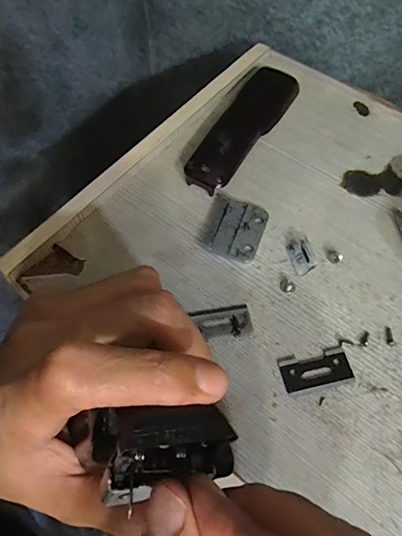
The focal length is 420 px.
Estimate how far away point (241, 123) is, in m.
0.325
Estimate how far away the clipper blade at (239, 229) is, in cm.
29.4
